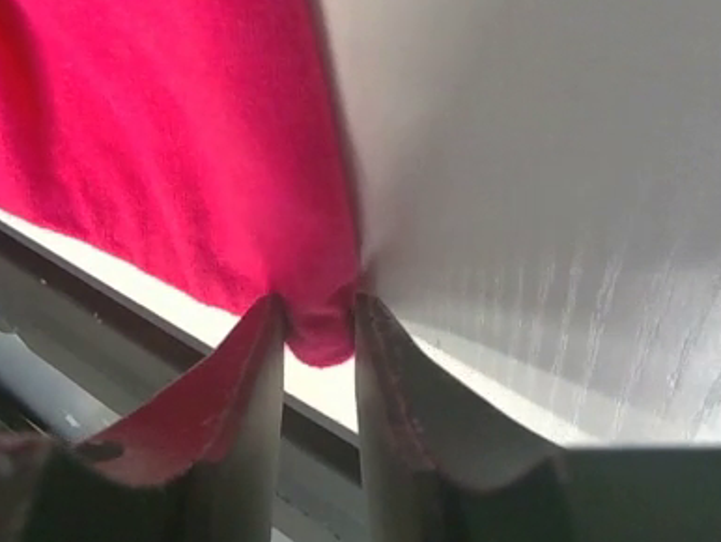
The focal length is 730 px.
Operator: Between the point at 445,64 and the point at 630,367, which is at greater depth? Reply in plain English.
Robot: Of the two, the point at 445,64 and the point at 630,367, the farther is the point at 630,367.
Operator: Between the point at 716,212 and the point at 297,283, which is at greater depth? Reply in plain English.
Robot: Of the two, the point at 716,212 and the point at 297,283, the farther is the point at 297,283.
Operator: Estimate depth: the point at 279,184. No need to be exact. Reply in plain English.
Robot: The image puts the point at 279,184 at a depth of 12 centimetres.
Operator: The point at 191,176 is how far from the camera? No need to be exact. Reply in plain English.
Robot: Seen from the camera, the point at 191,176 lies at a depth of 14 centimetres.
